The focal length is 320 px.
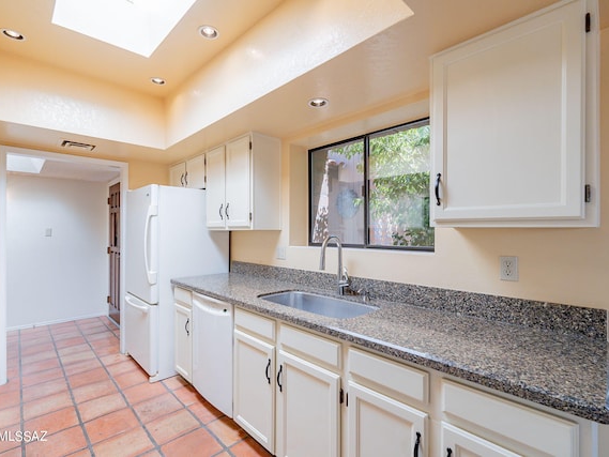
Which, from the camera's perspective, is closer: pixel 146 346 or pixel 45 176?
pixel 146 346

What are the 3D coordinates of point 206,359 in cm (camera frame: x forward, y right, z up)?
(223, -70, -93)

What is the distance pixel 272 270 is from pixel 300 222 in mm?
473

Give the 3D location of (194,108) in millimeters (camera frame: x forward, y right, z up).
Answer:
(2431, -860, 932)

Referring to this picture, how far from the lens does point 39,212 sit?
4.06 meters

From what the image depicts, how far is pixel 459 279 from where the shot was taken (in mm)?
1616

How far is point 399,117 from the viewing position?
2.00 m

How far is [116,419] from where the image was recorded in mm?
2090

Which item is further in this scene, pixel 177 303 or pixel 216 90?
pixel 177 303

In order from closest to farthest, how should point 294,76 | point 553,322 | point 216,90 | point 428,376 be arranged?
1. point 428,376
2. point 553,322
3. point 294,76
4. point 216,90

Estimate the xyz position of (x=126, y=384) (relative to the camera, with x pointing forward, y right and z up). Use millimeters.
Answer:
(2550, -1460, -1283)

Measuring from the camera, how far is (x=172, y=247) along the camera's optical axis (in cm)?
266

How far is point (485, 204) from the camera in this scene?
1.26m

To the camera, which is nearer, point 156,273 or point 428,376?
point 428,376

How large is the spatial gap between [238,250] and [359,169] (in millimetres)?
1419

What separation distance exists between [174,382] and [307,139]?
7.46 ft

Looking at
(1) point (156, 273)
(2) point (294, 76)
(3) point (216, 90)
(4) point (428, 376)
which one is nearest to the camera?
(4) point (428, 376)

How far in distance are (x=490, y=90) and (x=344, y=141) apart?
4.30 ft

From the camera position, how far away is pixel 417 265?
1.77 meters

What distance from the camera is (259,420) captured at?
5.86 ft

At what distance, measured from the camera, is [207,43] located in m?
2.04

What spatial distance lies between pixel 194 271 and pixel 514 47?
2.62 metres

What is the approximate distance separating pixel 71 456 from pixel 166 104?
8.71ft
